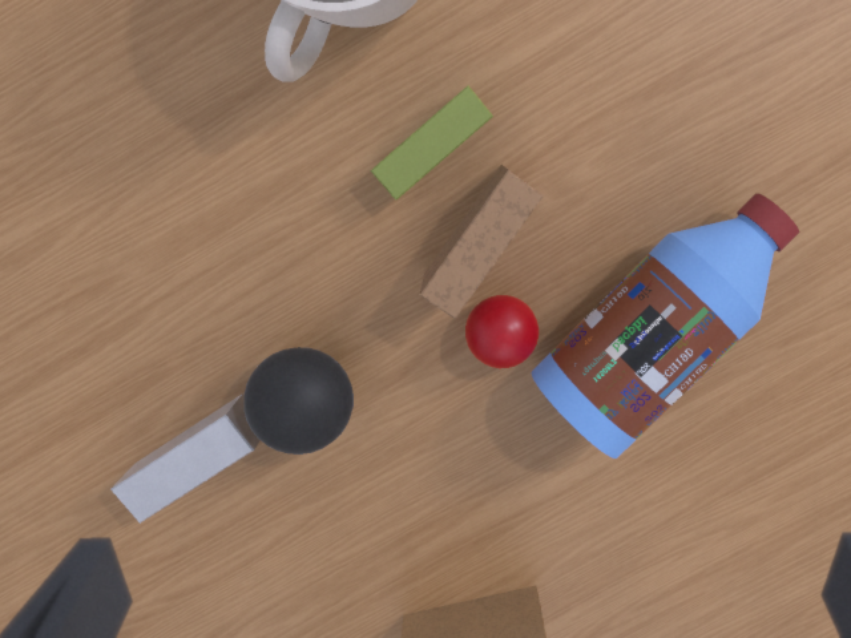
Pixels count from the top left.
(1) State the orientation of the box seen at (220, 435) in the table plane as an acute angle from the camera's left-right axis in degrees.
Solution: 34°.
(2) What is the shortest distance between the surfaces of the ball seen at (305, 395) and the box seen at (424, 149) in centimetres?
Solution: 9.0 cm.
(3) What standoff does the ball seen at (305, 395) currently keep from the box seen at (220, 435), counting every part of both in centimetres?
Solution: 0.6 cm.
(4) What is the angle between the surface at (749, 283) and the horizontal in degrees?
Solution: 35°.
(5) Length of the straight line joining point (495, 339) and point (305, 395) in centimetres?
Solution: 9.9 cm.
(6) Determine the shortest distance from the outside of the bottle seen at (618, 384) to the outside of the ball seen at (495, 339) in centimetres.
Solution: 0.7 cm.
